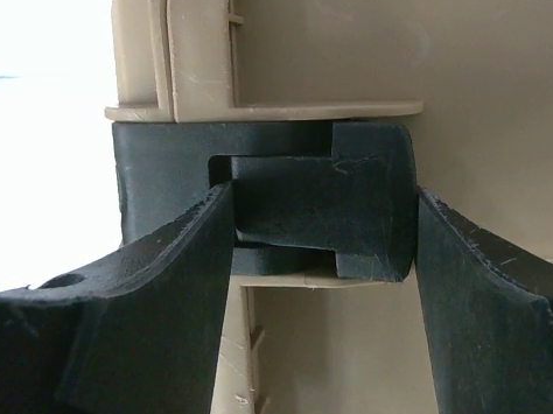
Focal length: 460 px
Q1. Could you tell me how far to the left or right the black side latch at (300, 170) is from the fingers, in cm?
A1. 0.7 cm to the left.

